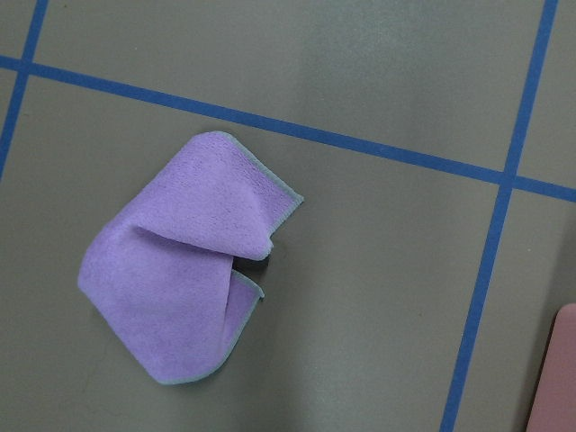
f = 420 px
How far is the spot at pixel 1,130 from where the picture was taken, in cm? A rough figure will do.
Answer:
34 centimeters
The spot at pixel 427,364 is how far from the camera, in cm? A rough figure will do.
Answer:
32 centimeters
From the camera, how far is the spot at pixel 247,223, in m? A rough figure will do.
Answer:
0.31 meters
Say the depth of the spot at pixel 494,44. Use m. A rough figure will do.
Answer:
0.32 meters
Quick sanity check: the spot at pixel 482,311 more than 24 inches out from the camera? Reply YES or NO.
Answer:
NO
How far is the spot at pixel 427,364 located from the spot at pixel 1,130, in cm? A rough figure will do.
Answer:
39 centimeters
